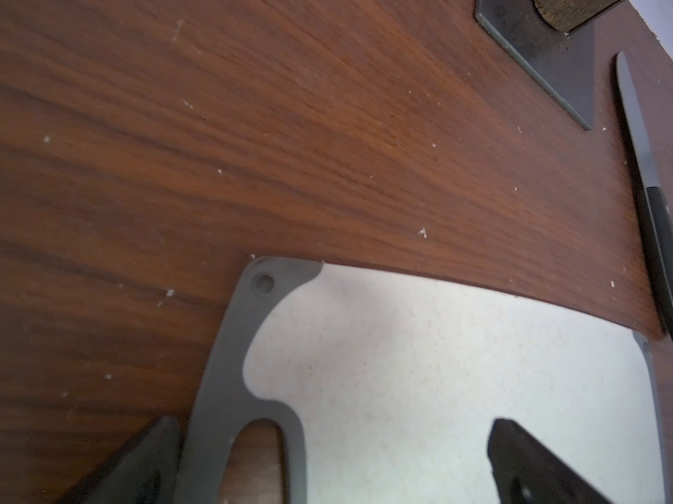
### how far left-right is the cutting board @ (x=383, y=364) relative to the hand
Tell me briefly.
2.2 cm to the right or so.

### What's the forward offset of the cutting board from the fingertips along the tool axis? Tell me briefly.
Approx. 3.5 cm.

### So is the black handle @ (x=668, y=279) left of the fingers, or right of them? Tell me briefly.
Right for the black handle @ (x=668, y=279).

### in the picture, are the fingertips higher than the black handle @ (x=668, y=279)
No.

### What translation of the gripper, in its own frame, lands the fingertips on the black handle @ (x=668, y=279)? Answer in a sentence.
Move the gripper 28.7 cm to the right, 6.0 cm down and 16.5 cm forward.

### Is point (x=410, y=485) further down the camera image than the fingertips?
Yes.

